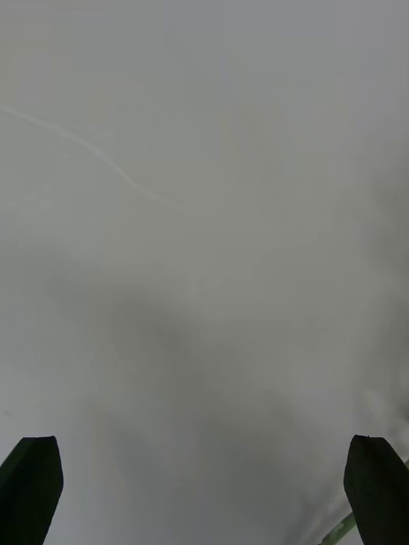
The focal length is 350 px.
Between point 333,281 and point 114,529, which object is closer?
point 333,281

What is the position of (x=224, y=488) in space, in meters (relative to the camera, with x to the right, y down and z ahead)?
(0.011, 0.120, 0.190)

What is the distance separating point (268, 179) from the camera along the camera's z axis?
155 mm

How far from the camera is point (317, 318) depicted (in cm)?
16.8

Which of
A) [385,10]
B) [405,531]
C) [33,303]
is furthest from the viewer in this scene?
[33,303]

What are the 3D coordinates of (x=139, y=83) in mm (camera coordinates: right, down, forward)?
(-28, -82, 149)

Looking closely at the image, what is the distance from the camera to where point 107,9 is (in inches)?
5.66

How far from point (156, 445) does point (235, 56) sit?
0.634 feet

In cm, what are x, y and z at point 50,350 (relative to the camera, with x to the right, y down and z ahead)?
(-7.9, 4.0, 17.6)

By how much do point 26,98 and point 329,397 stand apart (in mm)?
202

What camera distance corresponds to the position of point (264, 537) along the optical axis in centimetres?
19.6

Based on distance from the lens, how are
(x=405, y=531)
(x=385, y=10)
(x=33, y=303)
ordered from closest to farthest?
(x=405, y=531) < (x=385, y=10) < (x=33, y=303)

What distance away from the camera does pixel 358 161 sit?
15.3cm

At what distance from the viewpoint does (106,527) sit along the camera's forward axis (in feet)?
0.651

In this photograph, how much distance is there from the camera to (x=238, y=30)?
0.144m

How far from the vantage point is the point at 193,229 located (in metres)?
0.161

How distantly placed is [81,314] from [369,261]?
14.1cm

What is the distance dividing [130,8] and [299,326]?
0.521ft

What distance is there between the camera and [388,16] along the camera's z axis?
5.54 inches

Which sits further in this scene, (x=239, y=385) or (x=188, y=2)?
(x=239, y=385)

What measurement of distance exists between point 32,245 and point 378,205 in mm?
162

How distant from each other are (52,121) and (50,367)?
119 millimetres

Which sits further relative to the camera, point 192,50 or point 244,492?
point 244,492
